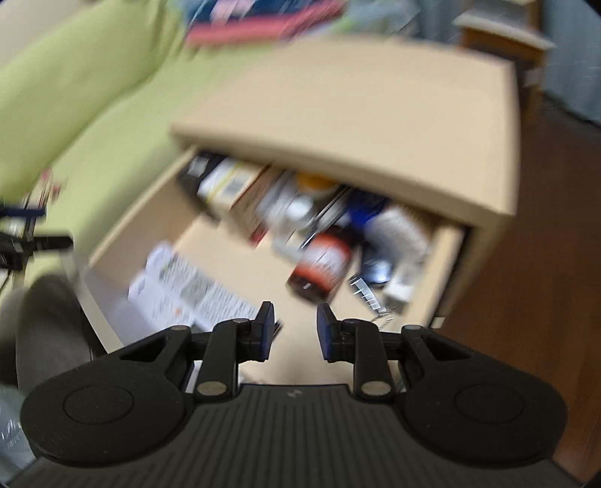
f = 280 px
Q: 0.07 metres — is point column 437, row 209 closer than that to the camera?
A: no
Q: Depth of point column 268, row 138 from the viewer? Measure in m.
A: 0.211 metres
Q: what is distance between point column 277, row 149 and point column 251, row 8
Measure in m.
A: 0.734 metres
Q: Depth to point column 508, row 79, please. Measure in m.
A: 0.216 metres
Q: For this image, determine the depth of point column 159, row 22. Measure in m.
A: 0.689 metres
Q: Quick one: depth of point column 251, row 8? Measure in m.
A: 0.598 metres
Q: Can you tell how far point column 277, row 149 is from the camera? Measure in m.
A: 0.210 metres
